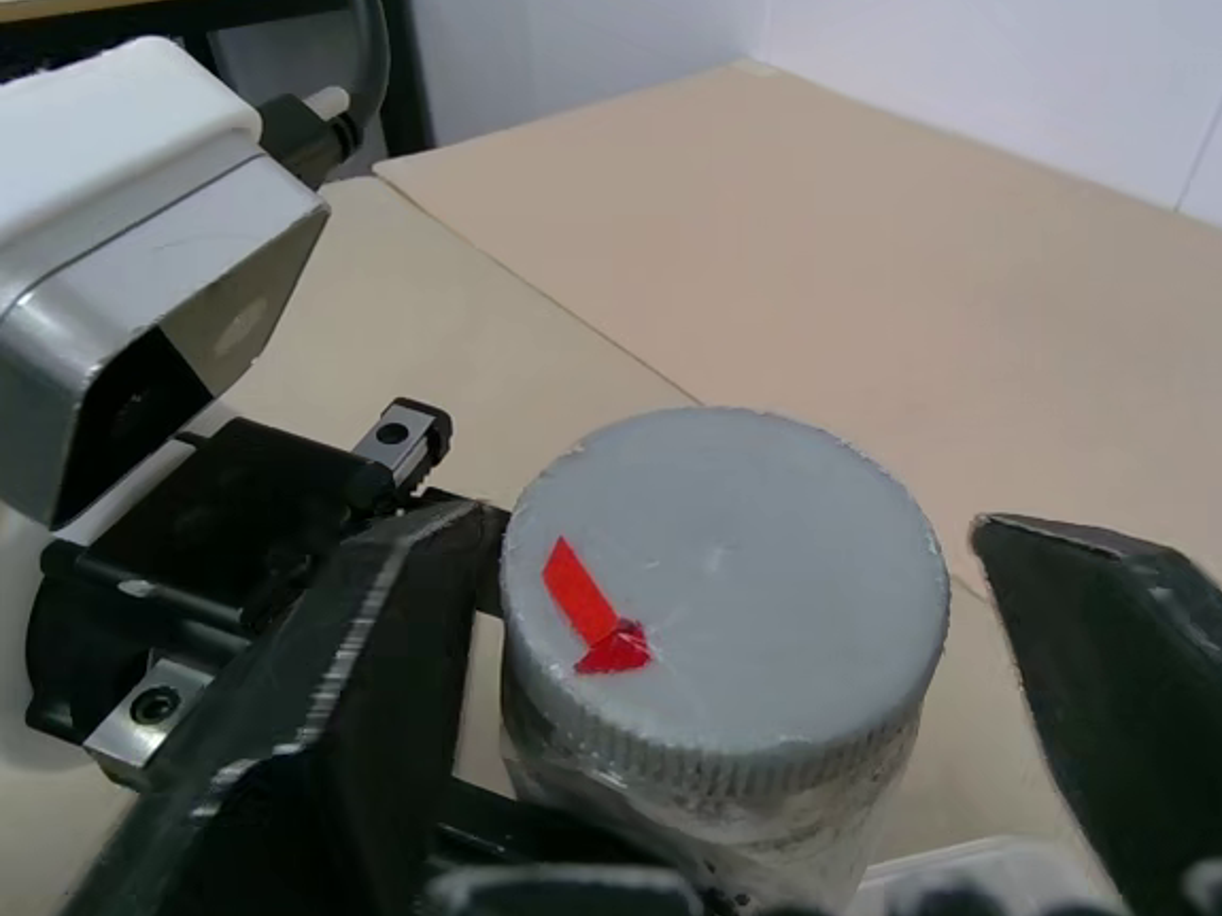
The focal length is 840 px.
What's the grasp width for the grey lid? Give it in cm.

Side to side, the width of the grey lid is about 4.7 cm.

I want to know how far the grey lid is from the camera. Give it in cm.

The distance between the camera and the grey lid comes out to 8.4 cm.

